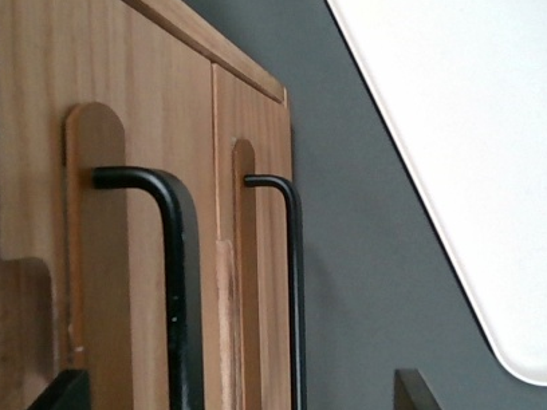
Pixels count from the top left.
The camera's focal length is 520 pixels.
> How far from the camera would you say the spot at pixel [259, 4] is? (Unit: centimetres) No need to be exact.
44
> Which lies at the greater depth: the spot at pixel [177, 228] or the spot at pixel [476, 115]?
spot at pixel [476, 115]
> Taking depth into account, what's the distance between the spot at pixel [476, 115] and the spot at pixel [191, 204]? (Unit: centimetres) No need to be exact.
28
